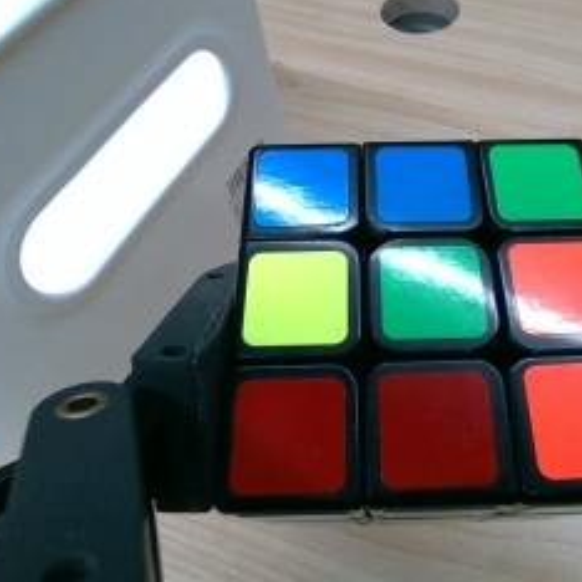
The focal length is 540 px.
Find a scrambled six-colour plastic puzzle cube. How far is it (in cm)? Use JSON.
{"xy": [434, 389], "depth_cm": 7.2}
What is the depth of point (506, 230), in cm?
8.3
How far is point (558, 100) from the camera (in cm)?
29.3
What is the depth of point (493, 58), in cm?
31.5
